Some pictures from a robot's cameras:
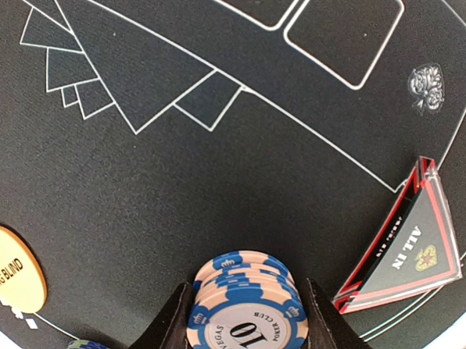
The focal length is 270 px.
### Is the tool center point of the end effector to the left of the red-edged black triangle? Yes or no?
yes

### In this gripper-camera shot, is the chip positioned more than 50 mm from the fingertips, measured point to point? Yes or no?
no

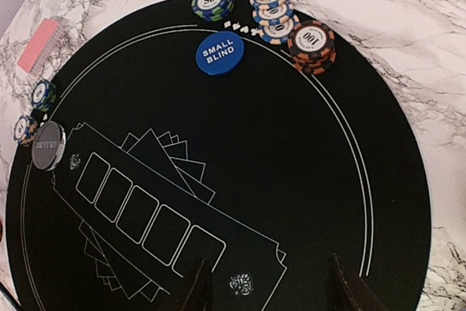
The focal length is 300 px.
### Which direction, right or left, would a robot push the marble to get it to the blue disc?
left

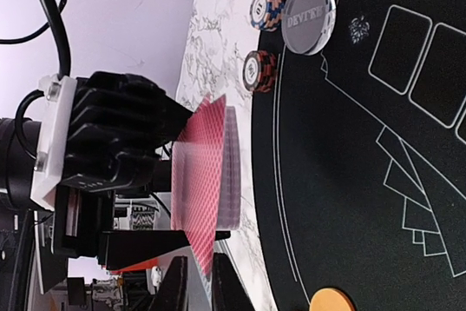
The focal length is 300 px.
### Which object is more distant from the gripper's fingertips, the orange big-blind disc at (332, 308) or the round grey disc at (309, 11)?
the round grey disc

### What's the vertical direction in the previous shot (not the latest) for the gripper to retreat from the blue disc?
down

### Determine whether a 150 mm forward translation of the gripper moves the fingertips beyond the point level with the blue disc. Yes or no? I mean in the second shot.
no

